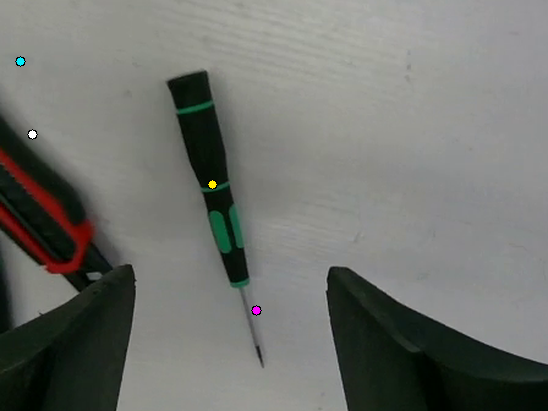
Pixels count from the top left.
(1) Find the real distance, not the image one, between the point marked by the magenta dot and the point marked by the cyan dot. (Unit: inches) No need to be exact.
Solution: roughly 6 inches
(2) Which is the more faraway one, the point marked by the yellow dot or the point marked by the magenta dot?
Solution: the point marked by the magenta dot
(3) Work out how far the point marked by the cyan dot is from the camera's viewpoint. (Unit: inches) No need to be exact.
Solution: roughly 7 inches
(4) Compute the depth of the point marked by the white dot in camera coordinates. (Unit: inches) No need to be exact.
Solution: roughly 8 inches
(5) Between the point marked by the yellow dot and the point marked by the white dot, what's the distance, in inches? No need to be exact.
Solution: roughly 3 inches
